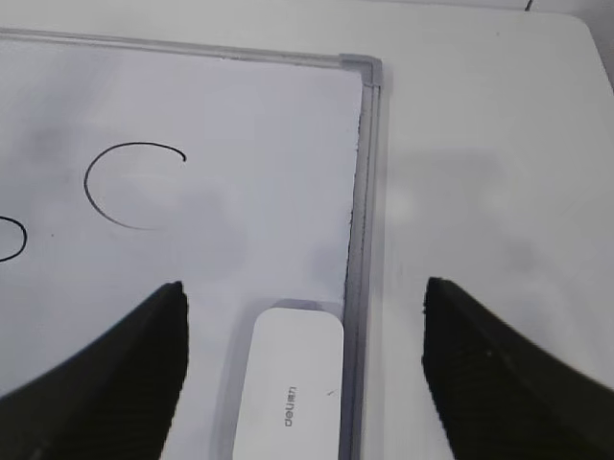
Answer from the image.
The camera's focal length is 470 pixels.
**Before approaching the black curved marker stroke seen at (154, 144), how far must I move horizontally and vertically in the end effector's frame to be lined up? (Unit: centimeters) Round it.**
left: 13, down: 5

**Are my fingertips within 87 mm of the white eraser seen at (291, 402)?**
no

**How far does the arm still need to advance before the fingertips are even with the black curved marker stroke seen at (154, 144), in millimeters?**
336

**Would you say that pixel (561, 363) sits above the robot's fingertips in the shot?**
no

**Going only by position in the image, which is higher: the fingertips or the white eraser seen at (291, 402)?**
the fingertips

